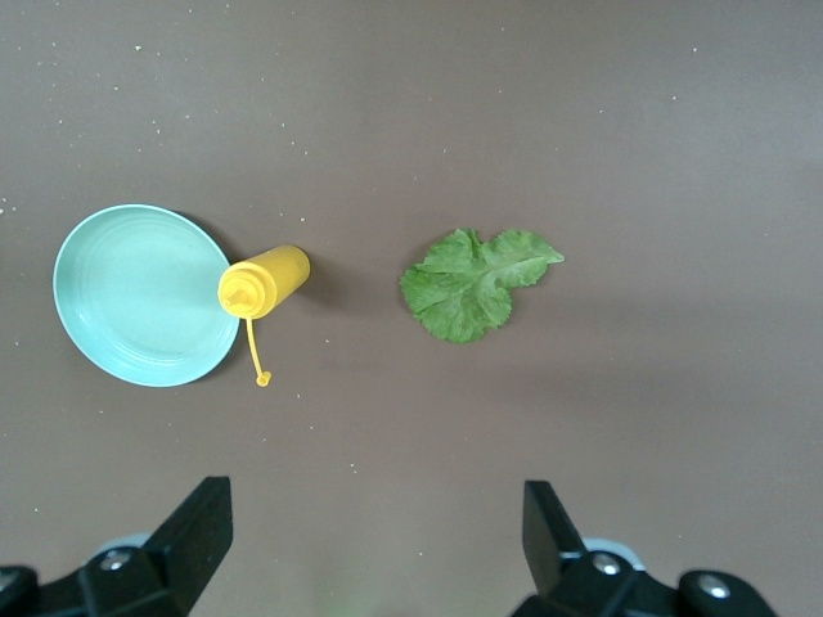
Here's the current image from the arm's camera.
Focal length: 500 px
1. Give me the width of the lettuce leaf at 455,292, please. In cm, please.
14.4 cm.
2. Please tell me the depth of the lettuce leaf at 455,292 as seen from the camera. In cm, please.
53.4 cm.
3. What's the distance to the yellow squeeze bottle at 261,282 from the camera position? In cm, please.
39.2 cm.
